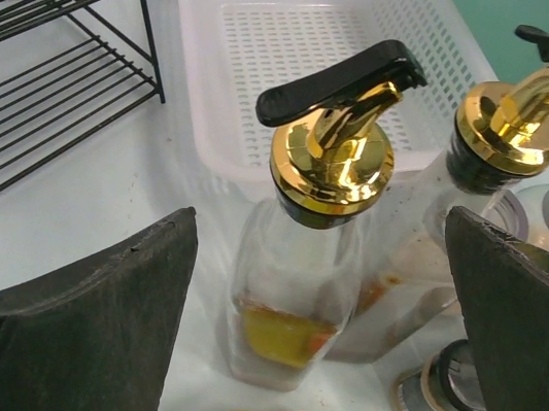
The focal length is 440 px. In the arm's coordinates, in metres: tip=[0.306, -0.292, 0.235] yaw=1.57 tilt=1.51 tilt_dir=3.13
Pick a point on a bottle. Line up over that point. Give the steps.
Bottle: at (296, 281)
Where the gripper would land: (320, 220)
Gap right in the picture ≈ -0.004 m
Gap up in the picture ≈ -0.009 m
Picture right, in the arm's axes = (cos(yaw), sin(yaw)) = (cos(1.57), sin(1.57)) = (0.001, 1.000)
Picture up, in the arm's axes = (-sin(yaw), cos(yaw)) = (-1.000, 0.001)
Move = gap right × picture right + gap up × picture up = -0.004 × (0.001, 1.000) + (-0.009) × (-1.000, 0.001) = (0.009, -0.004) m
Goal = tip + move = (0.306, -0.292) + (0.009, -0.004) = (0.315, -0.296) m
Distance to move = √(0.009² + (-0.004)²) = 0.010 m
Lined up before the move (within 0.02 m)? 0.010 < 0.02, so yes
